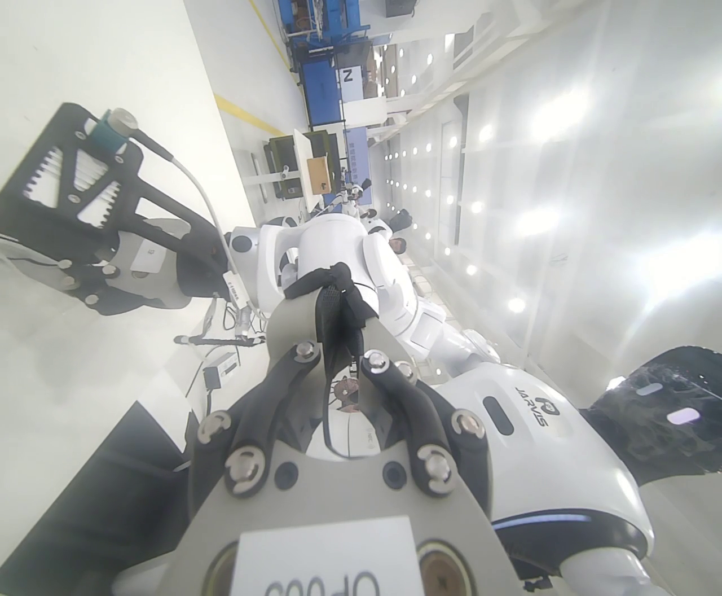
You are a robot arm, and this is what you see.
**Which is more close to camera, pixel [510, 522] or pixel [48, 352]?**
pixel [48, 352]

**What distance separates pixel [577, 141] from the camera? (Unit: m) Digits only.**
3.41

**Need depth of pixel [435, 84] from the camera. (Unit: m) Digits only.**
5.67

